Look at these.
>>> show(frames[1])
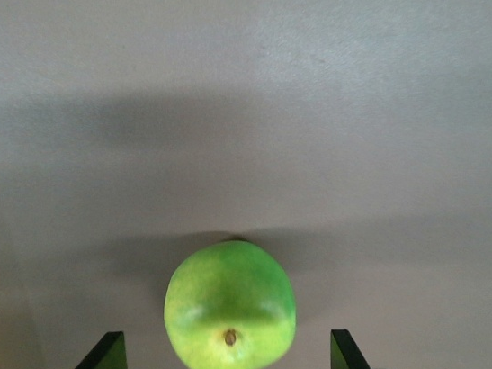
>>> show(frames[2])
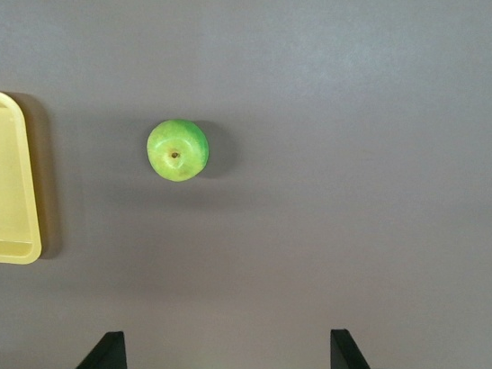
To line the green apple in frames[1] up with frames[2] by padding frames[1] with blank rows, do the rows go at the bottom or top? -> bottom
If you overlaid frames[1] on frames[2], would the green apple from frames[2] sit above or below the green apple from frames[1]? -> above
